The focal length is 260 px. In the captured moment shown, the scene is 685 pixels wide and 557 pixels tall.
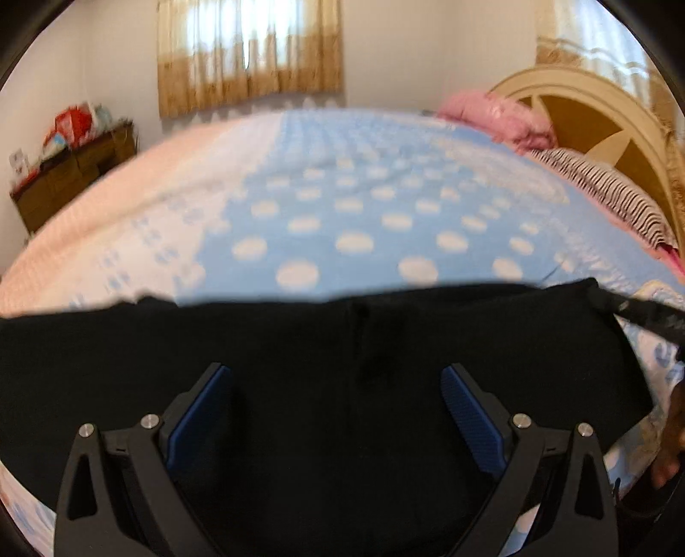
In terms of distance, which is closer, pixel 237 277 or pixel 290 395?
pixel 290 395

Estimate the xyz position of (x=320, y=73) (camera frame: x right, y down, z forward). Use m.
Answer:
(-0.109, -1.690, 1.515)

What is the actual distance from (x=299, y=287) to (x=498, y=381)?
0.139m

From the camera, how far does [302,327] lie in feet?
0.465

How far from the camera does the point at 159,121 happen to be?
5.090 ft

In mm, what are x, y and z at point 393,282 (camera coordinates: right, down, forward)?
(42, -8, 184)

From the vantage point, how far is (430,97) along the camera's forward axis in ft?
5.571

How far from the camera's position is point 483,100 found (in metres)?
0.831

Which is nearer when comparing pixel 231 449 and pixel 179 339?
pixel 231 449

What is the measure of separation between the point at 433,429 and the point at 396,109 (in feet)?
7.842

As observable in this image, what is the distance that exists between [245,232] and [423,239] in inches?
6.43

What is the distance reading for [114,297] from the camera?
0.564 ft

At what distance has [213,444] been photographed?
92mm

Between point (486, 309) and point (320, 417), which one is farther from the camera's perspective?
point (486, 309)

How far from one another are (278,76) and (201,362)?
219.2 cm

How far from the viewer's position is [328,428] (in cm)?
10.6

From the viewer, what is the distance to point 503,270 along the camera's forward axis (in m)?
0.194

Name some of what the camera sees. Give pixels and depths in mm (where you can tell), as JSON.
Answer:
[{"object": "cream headboard", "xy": [600, 112]}, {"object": "wooden dresser", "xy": [73, 172]}, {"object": "black pants", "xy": [334, 351], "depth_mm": 133}, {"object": "pink pillow", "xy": [497, 116], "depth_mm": 768}]
